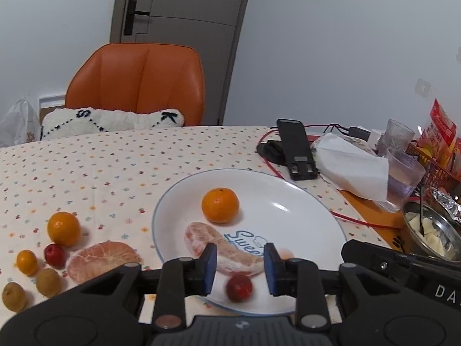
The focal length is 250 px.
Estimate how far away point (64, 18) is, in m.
0.92
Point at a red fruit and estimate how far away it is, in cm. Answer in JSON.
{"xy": [239, 288], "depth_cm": 20.0}
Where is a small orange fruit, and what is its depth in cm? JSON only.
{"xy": [220, 202], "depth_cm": 27.0}
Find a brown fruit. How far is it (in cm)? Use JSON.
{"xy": [48, 281], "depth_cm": 15.7}
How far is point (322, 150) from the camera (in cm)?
42.8
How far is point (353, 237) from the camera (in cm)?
31.4
